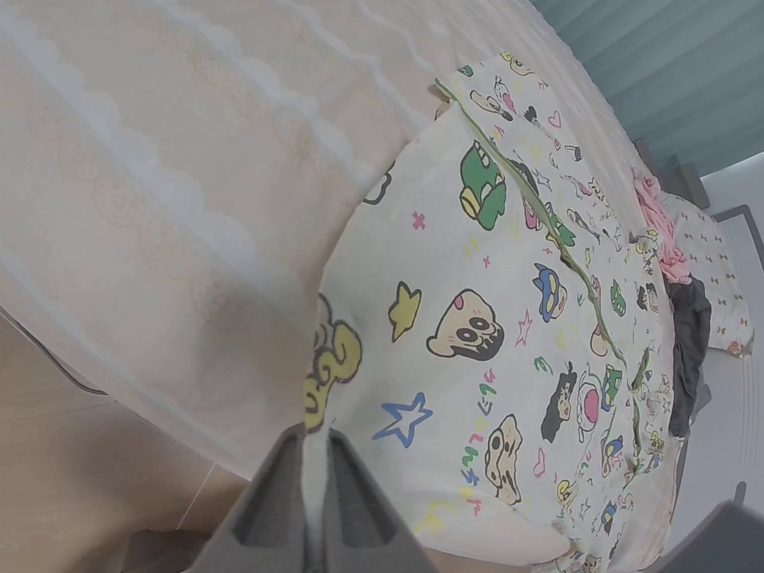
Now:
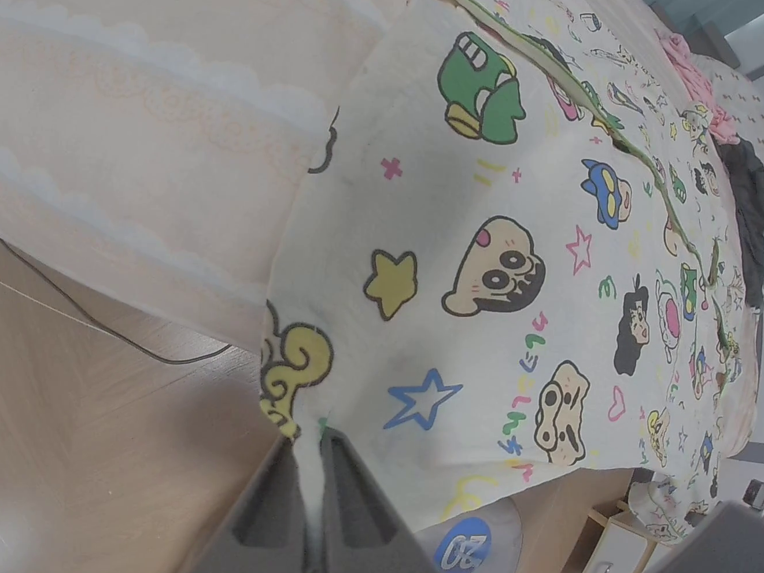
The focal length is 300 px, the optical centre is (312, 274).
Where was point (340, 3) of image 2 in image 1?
[311, 130]
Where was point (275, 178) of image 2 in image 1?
[190, 310]
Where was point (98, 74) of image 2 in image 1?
[61, 145]
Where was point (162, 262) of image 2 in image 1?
[79, 344]
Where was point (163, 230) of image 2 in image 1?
[85, 321]
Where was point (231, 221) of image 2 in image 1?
[144, 336]
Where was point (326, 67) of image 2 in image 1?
[271, 204]
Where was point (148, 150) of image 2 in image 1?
[85, 245]
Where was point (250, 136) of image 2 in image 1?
[177, 263]
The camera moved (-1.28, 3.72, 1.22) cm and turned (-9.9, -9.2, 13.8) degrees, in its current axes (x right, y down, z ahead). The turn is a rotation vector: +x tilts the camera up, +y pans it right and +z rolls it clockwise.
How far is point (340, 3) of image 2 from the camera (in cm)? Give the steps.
Match in image 1: (311, 130)
Lens distortion: too large to triangulate
Depth: about 11.7 cm
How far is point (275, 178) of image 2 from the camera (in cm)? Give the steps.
Match in image 1: (190, 310)
Lens distortion: small
Corrected for the turn = (190, 310) rotated by (9.9, 9.2, -13.8) degrees = (249, 279)
Parallax in y = 279 - 178 = 101 px
Pixels from centre = 279 - 274 = 5 px
Depth = (focal length * move down - pixels from centre * move ahead) / parallax = (300 * 3.72 - 5 * 1.22) / 101 = (1116 - 6.1) / 101 = 1109.9 / 101 = 11.0 cm
